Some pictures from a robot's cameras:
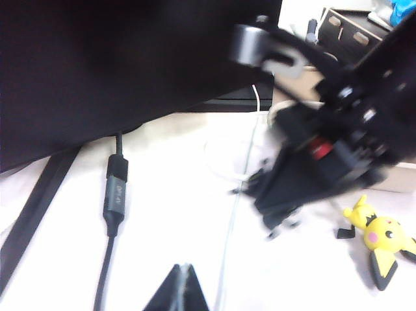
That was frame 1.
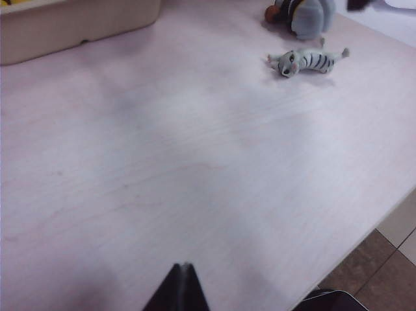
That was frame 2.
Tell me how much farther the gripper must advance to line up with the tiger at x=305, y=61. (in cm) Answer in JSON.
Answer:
{"result_cm": 17.4}
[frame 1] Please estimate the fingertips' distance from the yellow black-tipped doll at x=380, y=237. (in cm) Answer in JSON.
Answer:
{"result_cm": 19.9}
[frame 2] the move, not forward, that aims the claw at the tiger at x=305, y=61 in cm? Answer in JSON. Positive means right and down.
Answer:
{"right_cm": 7.9, "down_cm": -3.2}
